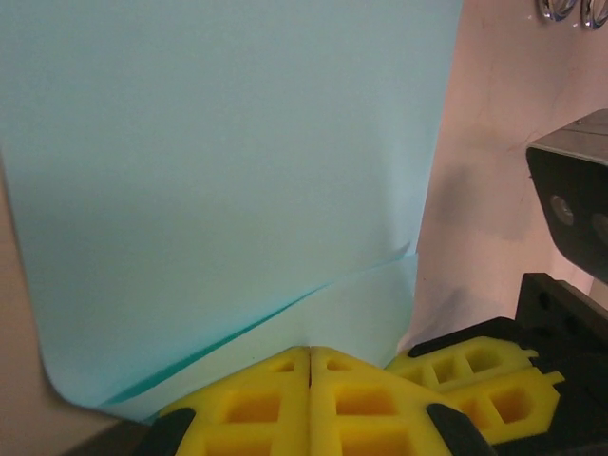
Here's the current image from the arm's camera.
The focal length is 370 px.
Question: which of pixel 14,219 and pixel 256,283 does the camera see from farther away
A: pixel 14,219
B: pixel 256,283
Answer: B: pixel 256,283

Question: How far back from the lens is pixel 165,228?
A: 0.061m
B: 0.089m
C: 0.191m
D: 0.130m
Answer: A: 0.061m

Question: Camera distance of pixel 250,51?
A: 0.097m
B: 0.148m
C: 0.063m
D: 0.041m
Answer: C: 0.063m

